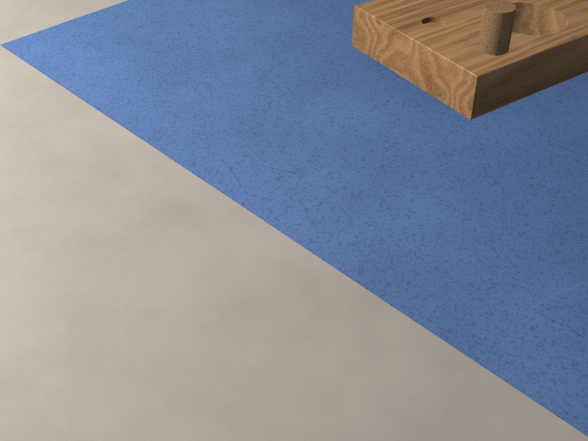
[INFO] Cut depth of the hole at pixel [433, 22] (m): 0.004
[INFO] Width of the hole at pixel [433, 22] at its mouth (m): 0.015
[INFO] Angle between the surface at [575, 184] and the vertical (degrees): 90
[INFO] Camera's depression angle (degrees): 39
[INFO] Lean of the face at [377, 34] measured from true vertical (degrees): 0
